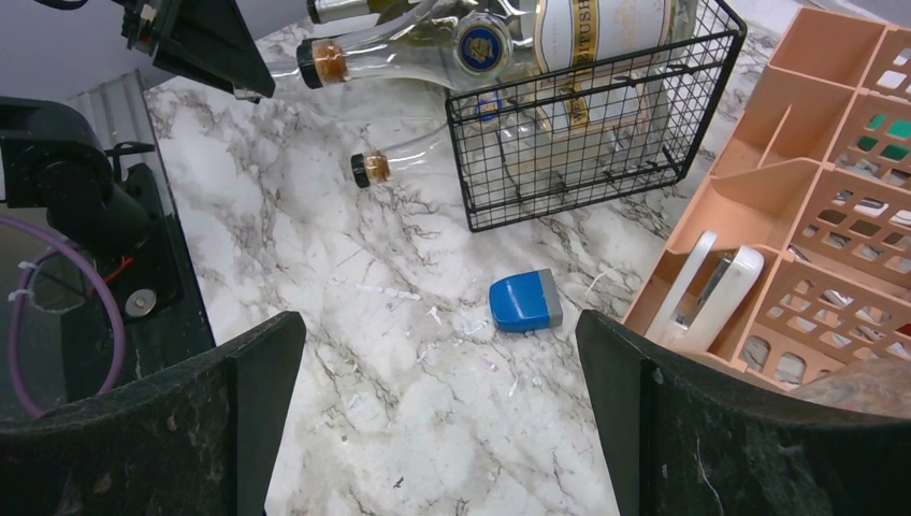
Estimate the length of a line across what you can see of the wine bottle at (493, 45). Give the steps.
True size ≈ 22.7 cm
Opposite edges: (301, 45), (658, 45)
Size in pixels = 658 − 301 = 357 px
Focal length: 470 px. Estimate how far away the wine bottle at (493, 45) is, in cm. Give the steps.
Distance = focal length × true size / size in pixels = 470 × 22.7 / 357 = 29.9 cm
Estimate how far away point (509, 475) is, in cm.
31.8
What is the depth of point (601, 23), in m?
0.277
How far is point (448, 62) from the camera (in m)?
0.293
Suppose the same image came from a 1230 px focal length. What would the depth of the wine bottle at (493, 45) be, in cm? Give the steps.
Distance = focal length × true size / size in pixels = 1230 × 22.7 / 357 = 78.2 cm
